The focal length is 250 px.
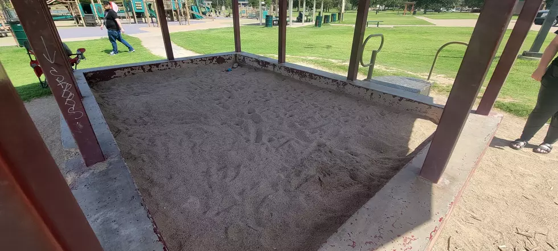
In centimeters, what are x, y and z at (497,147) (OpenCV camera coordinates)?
(281, 29, 315)

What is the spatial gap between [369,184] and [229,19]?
32524mm

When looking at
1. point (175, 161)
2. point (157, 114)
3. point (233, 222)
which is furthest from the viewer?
point (157, 114)

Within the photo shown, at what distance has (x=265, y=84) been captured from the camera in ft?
17.0

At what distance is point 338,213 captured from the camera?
81.0 inches

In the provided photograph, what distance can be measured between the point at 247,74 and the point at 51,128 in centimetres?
368

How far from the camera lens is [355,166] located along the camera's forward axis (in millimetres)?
2592

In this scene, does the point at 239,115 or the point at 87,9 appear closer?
the point at 239,115

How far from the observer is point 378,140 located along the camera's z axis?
10.0 ft

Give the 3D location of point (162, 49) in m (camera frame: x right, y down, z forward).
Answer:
(-4.72, -3.09, 9.94)

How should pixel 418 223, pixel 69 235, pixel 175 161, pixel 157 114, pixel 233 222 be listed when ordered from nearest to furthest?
pixel 69 235, pixel 418 223, pixel 233 222, pixel 175 161, pixel 157 114

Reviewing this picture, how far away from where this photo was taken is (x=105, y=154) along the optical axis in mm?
2219

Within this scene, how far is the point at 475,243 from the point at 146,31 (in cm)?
1873

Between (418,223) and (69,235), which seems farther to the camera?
(418,223)

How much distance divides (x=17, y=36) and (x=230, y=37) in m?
8.70

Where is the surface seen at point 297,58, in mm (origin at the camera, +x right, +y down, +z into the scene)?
(644, -2317, 8523)

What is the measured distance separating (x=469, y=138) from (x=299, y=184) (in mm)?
1883

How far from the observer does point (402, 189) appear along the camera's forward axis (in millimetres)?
1898

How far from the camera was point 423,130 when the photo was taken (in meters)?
3.31

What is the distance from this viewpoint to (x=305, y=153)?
2.84m

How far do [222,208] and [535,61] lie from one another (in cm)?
1003

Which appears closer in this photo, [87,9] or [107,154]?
[107,154]

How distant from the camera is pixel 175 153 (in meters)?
2.80
